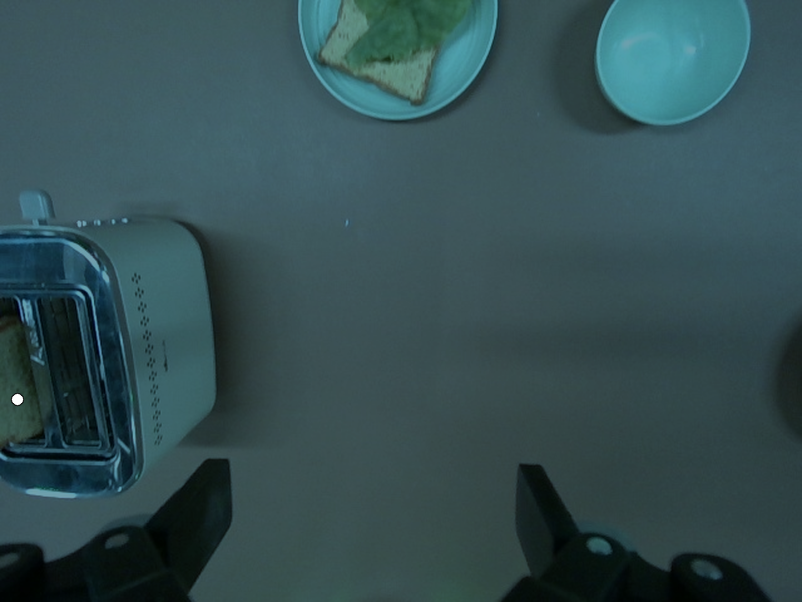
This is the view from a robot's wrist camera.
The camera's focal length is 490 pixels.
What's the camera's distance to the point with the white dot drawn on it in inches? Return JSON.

{"estimate_in": 16.6}

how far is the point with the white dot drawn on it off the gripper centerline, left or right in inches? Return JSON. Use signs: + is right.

{"right_in": -13.0}

